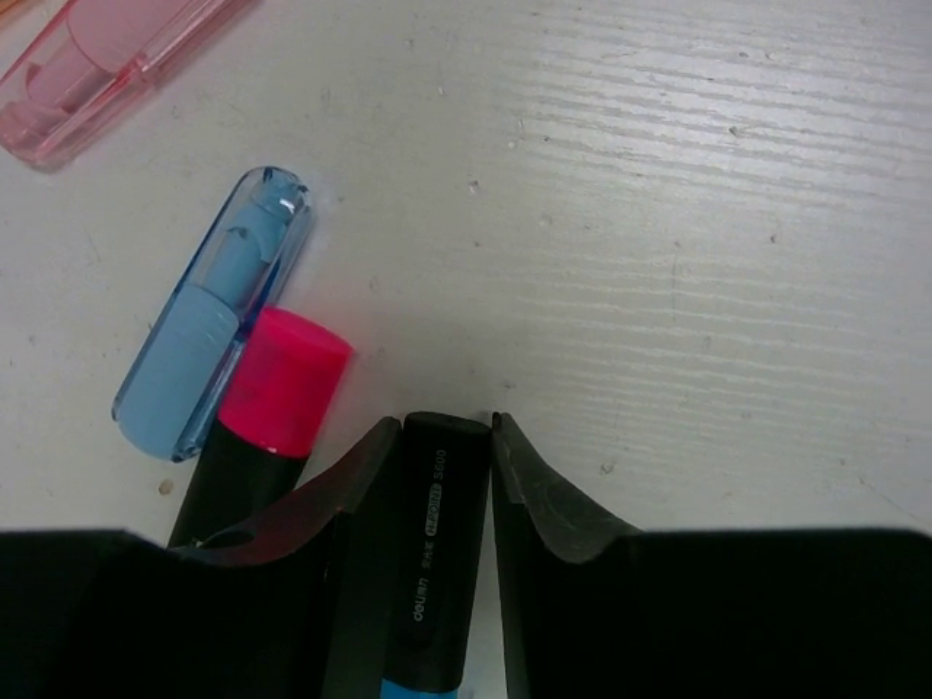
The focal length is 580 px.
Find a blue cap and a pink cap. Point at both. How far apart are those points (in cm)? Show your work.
Blue cap: pixel (166, 401), depth: about 15.5 cm
Pink cap: pixel (293, 364), depth: about 14.7 cm
Offset across the image: about 3.8 cm
Depth offset = 15.5 - 14.7 = 0.8 cm
Distance = sqrt(offset across the image^2 + depth offset^2) = sqrt(3.8^2 + 0.8^2) = 3.9 cm
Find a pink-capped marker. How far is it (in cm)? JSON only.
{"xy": [102, 54], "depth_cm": 14.6}
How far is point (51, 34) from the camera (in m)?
0.147
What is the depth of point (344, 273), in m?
0.156
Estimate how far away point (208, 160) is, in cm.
15.6
